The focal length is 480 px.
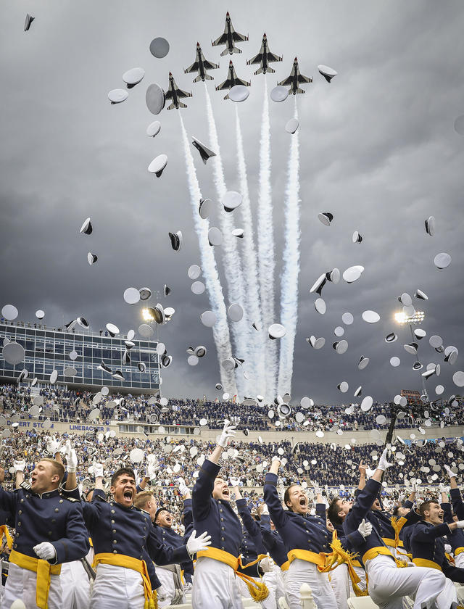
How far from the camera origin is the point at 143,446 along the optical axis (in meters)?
40.2

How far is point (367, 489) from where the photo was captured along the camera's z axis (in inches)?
225

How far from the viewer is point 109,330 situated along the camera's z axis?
22500 millimetres

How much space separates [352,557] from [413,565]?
1.10 metres

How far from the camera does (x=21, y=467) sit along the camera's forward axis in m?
5.98

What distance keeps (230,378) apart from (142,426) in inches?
710

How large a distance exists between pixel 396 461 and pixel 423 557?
37554mm

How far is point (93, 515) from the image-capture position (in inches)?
182

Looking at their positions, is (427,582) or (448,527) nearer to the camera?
(427,582)

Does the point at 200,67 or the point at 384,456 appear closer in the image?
the point at 384,456

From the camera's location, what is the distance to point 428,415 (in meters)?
41.8

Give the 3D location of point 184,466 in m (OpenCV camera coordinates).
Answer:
(-3.55, 12.12, 35.69)

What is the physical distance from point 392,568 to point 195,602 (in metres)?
2.27

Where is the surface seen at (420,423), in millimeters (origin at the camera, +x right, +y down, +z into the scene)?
(19586, 12293, 49469)

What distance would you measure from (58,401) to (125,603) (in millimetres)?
47502

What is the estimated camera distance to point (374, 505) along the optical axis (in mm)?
7062

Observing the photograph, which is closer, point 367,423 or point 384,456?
point 384,456

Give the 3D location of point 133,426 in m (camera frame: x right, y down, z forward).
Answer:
(-9.68, 12.04, 47.00)

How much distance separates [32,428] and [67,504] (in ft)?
134

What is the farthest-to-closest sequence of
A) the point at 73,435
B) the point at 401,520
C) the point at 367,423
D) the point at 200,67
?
the point at 367,423
the point at 73,435
the point at 200,67
the point at 401,520

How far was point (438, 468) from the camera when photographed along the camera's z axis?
1617 inches

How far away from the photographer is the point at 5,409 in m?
41.5

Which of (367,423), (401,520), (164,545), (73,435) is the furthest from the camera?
(367,423)
